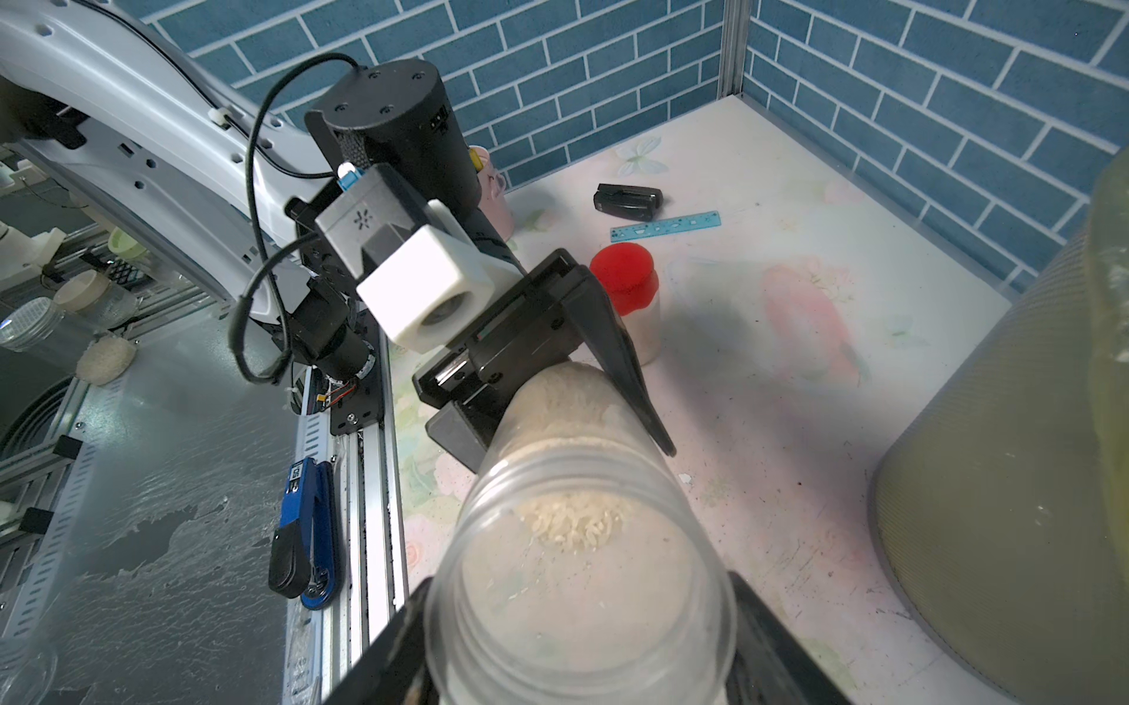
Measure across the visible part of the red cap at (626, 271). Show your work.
Physical size: about 7.1 cm
Edge pixels: (610, 245), (647, 305)
Size in the image = sqrt((647 - 610)^2 + (305 - 245)^2) = 70 px
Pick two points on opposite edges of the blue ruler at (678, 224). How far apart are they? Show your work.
Physical size: about 16.3 cm
Edge pixels: (611, 235), (719, 218)
Size in the image = sqrt((719 - 611)^2 + (235 - 218)^2) = 109 px
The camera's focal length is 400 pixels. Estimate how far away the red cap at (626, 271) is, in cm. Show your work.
Depth = focal length * physical size / size in the image = 400 * 7.1 / 70 = 40.6 cm
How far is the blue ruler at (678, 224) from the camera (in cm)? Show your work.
Depth = focal length * physical size / size in the image = 400 * 16.3 / 109 = 59.8 cm
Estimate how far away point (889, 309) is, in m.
0.470
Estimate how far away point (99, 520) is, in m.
0.529
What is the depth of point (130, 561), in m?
0.489
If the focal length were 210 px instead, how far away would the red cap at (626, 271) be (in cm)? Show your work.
Depth = focal length * physical size / size in the image = 210 * 7.1 / 70 = 21.3 cm
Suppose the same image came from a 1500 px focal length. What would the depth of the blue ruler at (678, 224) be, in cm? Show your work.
Depth = focal length * physical size / size in the image = 1500 * 16.3 / 109 = 224.3 cm
